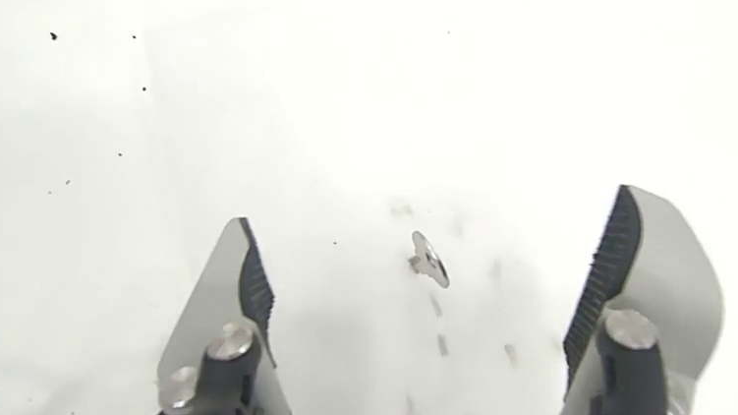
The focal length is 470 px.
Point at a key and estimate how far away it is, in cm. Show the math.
Pixel: (432, 261)
Opposite edges: (412, 245), (443, 287)
Span in pixels = √((443 - 412)² + (287 - 245)²) = 52 px
Physical span ≈ 1.9 cm
Distance from the camera = focal length · physical span / span in pixels = 470 · 1.9 / 52 = 17.2 cm
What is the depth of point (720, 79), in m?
0.202
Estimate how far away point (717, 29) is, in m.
0.208
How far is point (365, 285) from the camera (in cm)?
16.8
